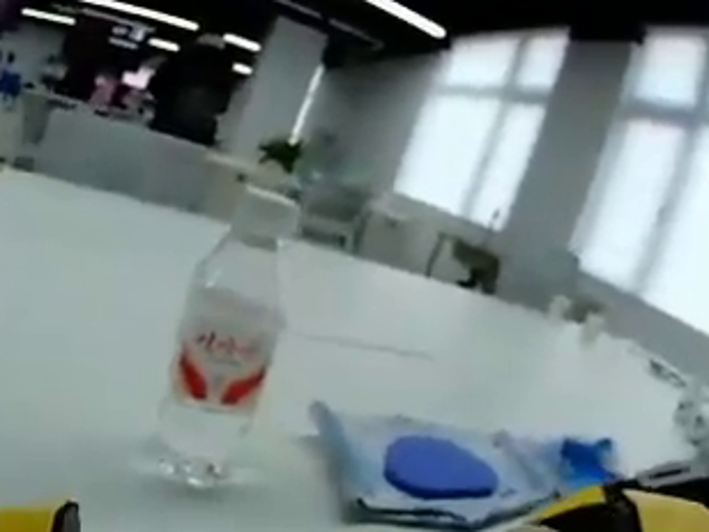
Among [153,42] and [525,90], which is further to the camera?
[525,90]

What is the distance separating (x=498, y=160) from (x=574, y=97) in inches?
31.91

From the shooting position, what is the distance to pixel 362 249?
3.580 m

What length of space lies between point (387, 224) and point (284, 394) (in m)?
3.198

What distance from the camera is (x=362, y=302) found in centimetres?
84.5

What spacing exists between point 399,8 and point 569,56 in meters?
1.718

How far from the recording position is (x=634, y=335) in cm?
235.2

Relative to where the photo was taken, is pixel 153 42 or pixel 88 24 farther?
pixel 153 42

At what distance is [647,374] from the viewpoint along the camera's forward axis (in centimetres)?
123.4

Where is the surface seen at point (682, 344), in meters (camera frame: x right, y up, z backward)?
(1.691, -0.369, -2.082)

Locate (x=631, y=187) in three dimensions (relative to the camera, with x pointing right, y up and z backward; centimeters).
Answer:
(165.8, 48.9, -257.0)

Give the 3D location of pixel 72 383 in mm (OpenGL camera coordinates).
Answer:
(-207, -84, -309)

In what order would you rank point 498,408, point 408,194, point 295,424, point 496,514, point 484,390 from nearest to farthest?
point 496,514 < point 295,424 < point 498,408 < point 484,390 < point 408,194

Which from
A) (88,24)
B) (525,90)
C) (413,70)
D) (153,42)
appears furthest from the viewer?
(413,70)

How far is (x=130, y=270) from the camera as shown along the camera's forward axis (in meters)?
0.578

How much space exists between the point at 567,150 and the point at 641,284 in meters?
1.119

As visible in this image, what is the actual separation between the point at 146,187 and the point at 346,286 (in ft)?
1.925

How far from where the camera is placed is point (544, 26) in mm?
3485

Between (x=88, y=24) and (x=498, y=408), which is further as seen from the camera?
(x=88, y=24)

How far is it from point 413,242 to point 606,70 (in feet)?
6.316

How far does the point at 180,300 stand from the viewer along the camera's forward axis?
0.549 m

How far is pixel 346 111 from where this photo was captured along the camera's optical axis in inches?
238.25

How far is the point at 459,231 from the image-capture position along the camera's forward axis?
3.841 m
